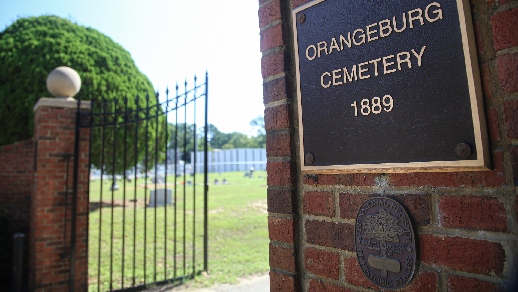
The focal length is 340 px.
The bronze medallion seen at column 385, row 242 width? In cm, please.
approx. 11.1 cm

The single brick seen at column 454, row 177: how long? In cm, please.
approx. 18.7 cm

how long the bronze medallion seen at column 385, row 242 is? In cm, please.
approx. 17.1 cm

